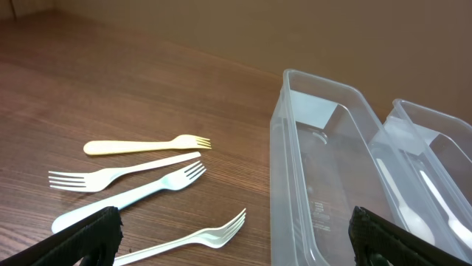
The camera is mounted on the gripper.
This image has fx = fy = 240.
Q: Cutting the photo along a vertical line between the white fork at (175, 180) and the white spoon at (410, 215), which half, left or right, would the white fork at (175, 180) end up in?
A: left
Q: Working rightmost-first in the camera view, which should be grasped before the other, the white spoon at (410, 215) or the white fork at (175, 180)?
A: the white spoon
